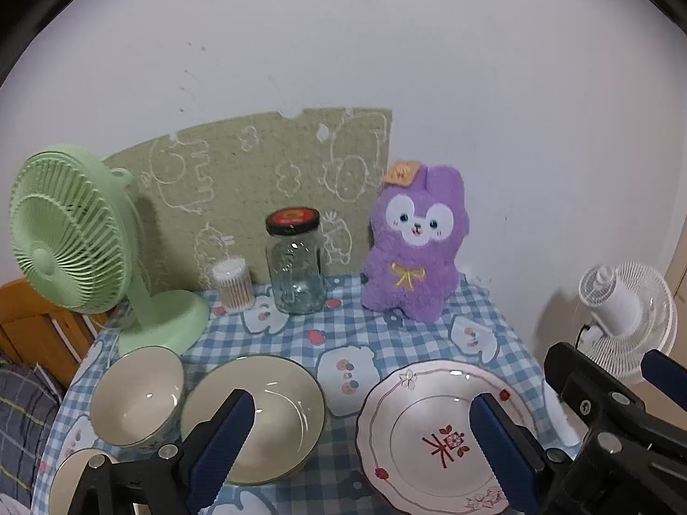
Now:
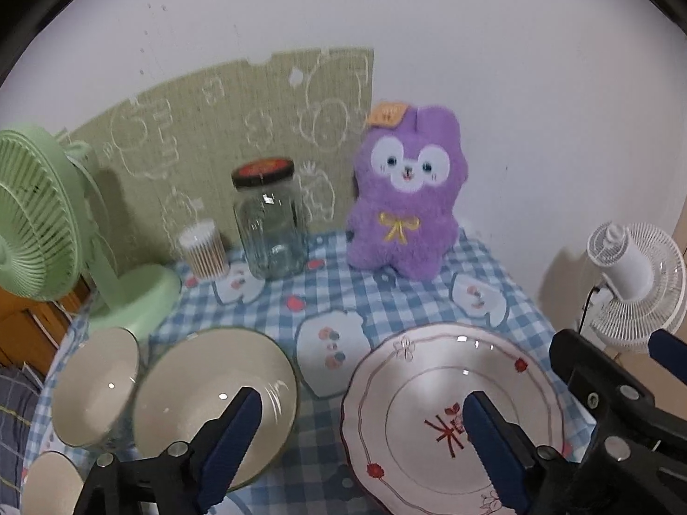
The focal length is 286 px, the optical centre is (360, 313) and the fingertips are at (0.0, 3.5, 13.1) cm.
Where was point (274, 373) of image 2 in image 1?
[304, 394]
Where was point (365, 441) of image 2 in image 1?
[374, 451]
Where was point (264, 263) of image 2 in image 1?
[291, 301]
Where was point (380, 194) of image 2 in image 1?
[393, 246]
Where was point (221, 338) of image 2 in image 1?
[259, 364]
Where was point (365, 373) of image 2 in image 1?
[375, 397]
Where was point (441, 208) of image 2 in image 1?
[444, 260]
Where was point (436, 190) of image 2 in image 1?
[440, 244]
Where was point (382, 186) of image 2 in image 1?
[394, 239]
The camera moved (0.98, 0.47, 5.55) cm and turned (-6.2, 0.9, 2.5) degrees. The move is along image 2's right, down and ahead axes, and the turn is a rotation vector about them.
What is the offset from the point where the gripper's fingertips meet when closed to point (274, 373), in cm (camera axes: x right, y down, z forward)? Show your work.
Same point in image 1: (304, 394)
Lens distortion: small
Corrected for the turn = (304, 394) rotated by (6.2, -0.9, -2.5) degrees = (304, 364)
Parallax in x = 304 - 274 = 30 px
Pixels from centre = 304 - 360 = -56 px
Depth = (focal length * move right - pixels from centre * move ahead) / parallax = (286 * 0.98 - (-56) * 5.55) / 30 = (280.28 - (-310.8)) / 30 = 591.08 / 30 = 19.7 cm
Right of the camera ≈ -6.2 cm
Down from the camera ≈ 4.3 cm
Offset = (right, down, depth) - fingertips = (-6.2, 4.3, 19.7) - (0.0, 3.5, 13.1) = (-6.2, 0.8, 6.6) cm
Would closing now pinch that exact spot? no
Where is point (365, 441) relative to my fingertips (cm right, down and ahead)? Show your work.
Same point in image 1: (374, 451)
Lens distortion: too large to triangulate
Depth by eye ≈ 18.4 cm
Right of the camera ≈ 0.3 cm
Down from the camera ≈ 8.9 cm
Offset = (right, down, depth) - fingertips = (0.3, 8.9, 18.4) - (0.0, 3.5, 13.1) = (0.3, 5.4, 5.3) cm
Would closing now pinch that exact spot? no
